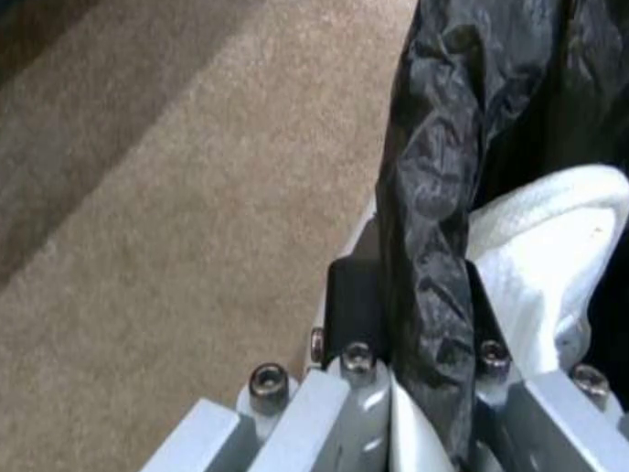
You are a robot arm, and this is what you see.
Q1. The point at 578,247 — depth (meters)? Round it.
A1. roughly 0.14 m

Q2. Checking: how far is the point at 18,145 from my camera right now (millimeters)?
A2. roughly 439 mm

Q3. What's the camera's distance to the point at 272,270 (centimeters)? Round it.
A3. roughly 44 cm

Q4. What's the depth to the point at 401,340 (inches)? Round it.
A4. roughly 4 in

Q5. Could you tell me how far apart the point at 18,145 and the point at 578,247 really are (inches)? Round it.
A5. roughly 19 in

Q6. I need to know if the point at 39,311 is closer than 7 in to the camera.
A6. no

